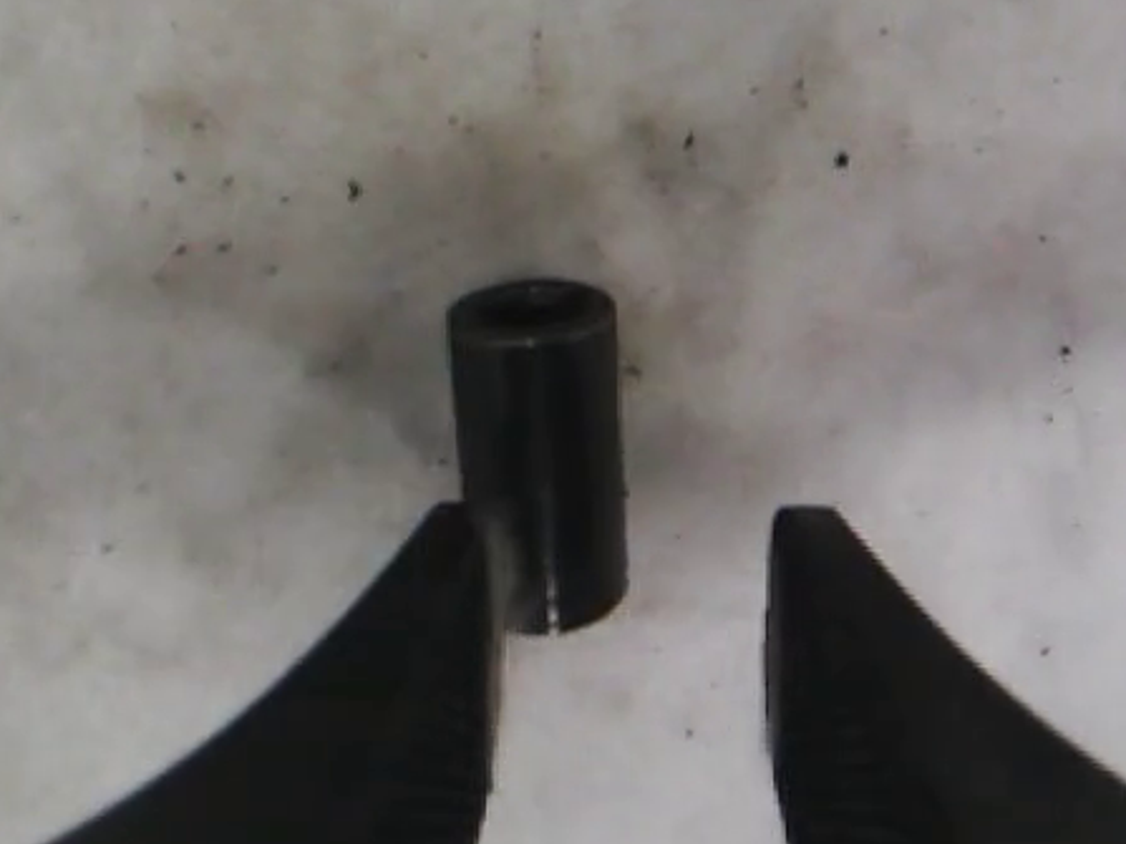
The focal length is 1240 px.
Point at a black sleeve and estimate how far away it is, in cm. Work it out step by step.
Pixel: (540, 449)
Opposite edges: (528, 278), (555, 630)
Span in pixels = sqrt((555 - 528)**2 + (630 - 278)**2) = 353 px
Actual span ~ 3.7 cm
Distance from the camera = focal length * actual span / span in pixels = 1240 * 3.7 / 353 = 13.0 cm
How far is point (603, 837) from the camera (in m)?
0.161
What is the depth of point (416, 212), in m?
0.131
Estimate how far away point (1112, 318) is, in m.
0.164
